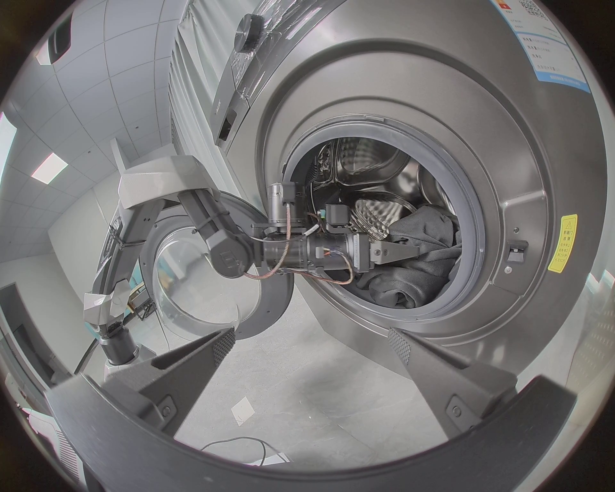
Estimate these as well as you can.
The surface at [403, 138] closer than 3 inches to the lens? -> No
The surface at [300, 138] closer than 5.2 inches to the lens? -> No
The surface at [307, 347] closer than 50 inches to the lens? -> Yes
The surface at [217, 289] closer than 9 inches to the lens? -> No
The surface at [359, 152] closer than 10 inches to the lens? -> No
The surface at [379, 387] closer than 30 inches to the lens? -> Yes
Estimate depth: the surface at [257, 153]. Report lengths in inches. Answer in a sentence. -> The range from the camera to the surface at [257, 153] is 10.9 inches.
